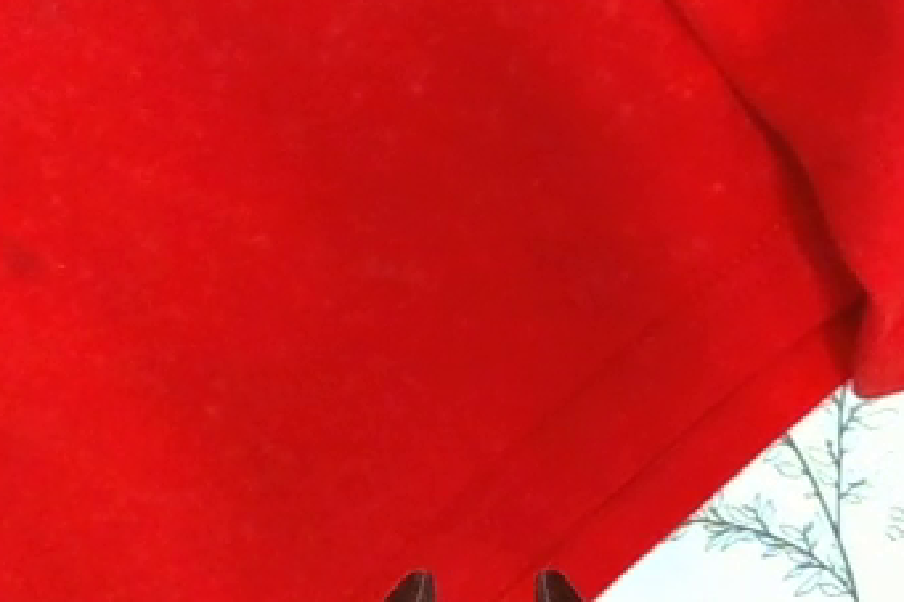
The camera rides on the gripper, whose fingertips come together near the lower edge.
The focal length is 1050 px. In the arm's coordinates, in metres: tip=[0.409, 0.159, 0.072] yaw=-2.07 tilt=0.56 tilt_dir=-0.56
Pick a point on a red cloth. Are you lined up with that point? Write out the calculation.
Red cloth: at (192, 224)
Where the gripper would land: (475, 467)
Gap right in the image: about -0.051 m
Gap up in the image: about 0.047 m
Image right, in the arm's axes = (cos(yaw), sin(yaw)) = (cos(-2.07), sin(-2.07)) = (-0.479, -0.878)
Image up, in the arm's axes = (-sin(yaw), cos(yaw)) = (0.878, -0.479)
Move = gap right * image right + gap up * image up = -0.051 * (-0.479, -0.878) + 0.047 * (0.878, -0.479) = (0.066, 0.022) m
New position = tip + move = (0.409, 0.159) + (0.066, 0.022) = (0.475, 0.181) m
Length of the move = sqrt(0.066^2 + 0.022^2) = 0.070 m
Lined up (within 0.02 m)? 0.070 >= 0.02, so no
